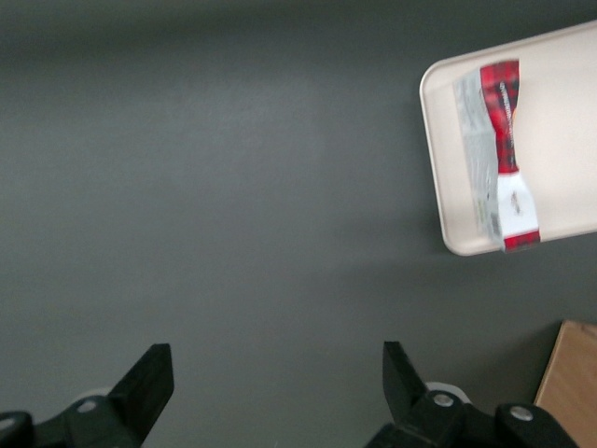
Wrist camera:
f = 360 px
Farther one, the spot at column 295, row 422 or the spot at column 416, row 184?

the spot at column 295, row 422

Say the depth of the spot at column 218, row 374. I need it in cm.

~60.7 cm

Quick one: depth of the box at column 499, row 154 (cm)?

~43.2 cm

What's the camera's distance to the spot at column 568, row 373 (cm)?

~50.3 cm

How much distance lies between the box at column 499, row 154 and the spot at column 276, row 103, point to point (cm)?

~29.7 cm

